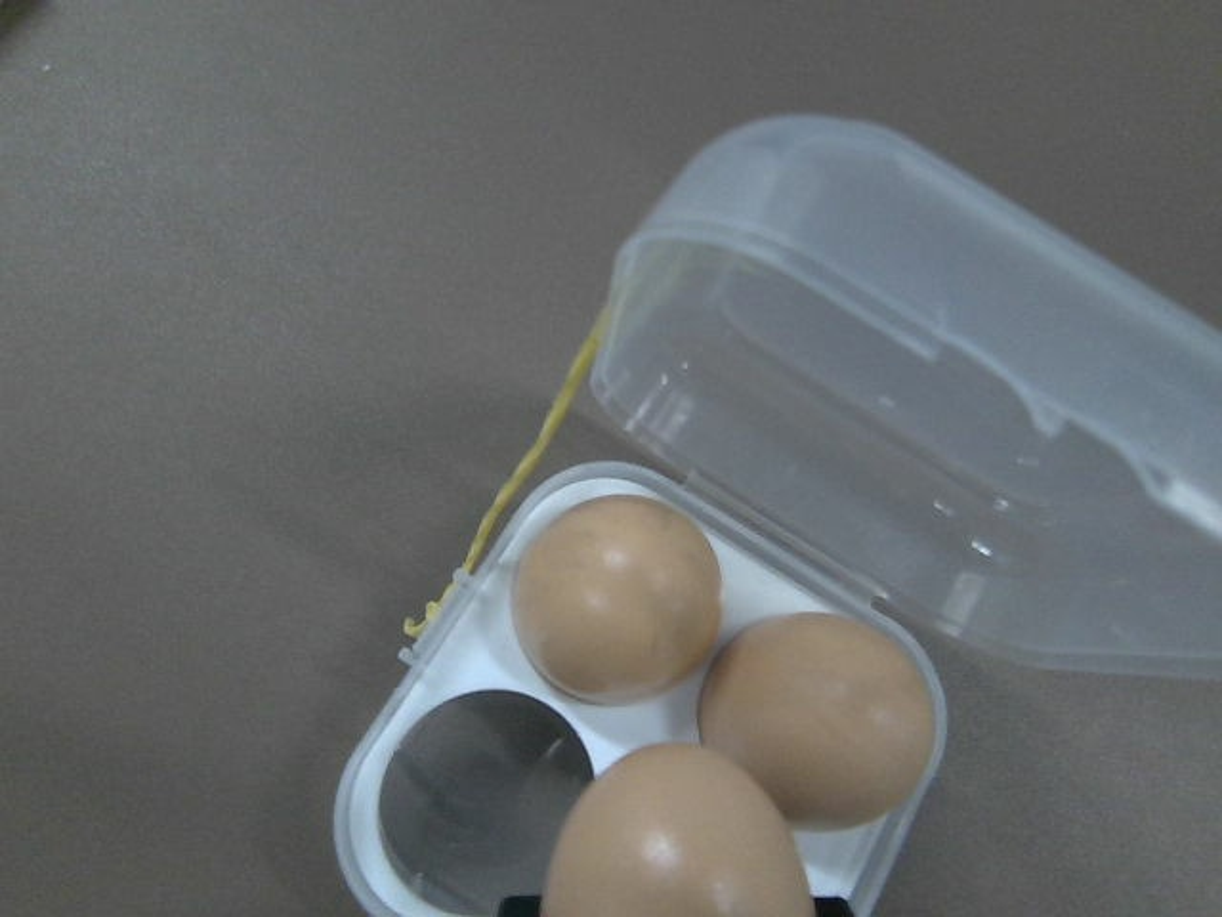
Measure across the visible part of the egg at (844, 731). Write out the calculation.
Real span ≈ 4.2 cm
Opposite edges: (737, 636), (911, 791)
Apparent span = sqrt((911 - 737)^2 + (791 - 636)^2) = 233 px
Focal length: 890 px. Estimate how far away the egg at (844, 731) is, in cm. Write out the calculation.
Depth = focal length * real span / apparent span = 890 * 4.2 / 233 = 16.0 cm
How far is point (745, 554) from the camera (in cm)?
19.1
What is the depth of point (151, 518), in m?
0.208
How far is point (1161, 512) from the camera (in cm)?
16.0
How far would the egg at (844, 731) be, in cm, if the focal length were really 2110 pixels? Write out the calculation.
Depth = focal length * real span / apparent span = 2110 * 4.2 / 233 = 38.0 cm
